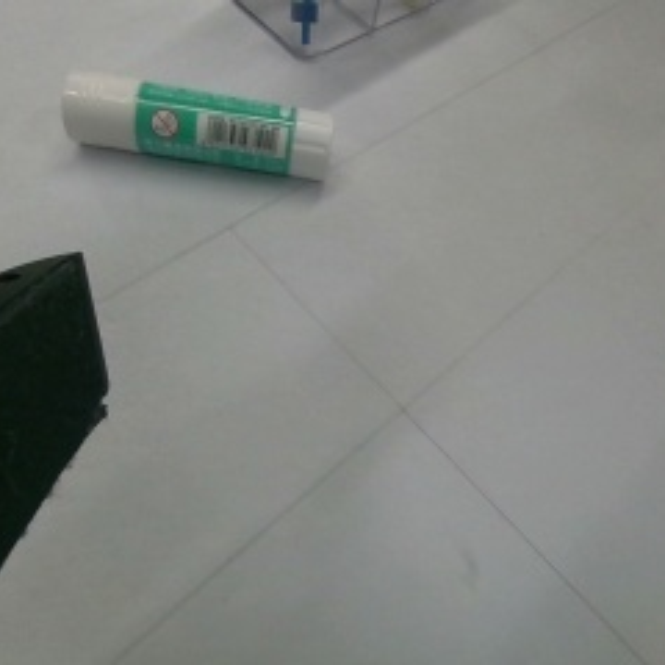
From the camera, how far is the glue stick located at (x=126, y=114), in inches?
8.4 in

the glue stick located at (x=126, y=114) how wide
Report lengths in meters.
0.023 m

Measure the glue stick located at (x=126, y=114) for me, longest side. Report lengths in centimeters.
9.6 cm

